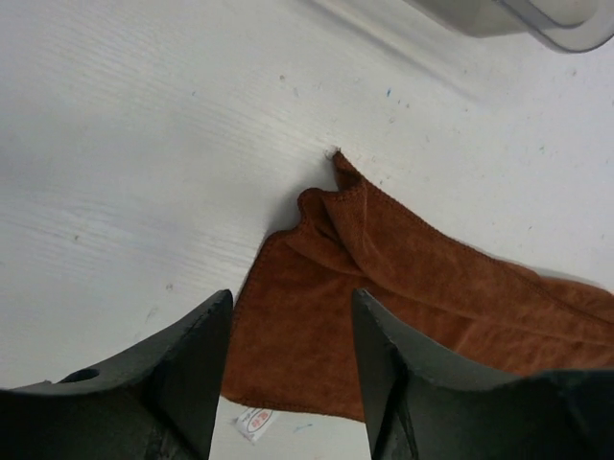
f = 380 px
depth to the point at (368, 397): 11.5 cm
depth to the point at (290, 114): 24.3 cm
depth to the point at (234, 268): 25.5 cm
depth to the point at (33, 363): 22.7 cm
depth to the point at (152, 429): 7.2 cm
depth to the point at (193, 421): 9.7 cm
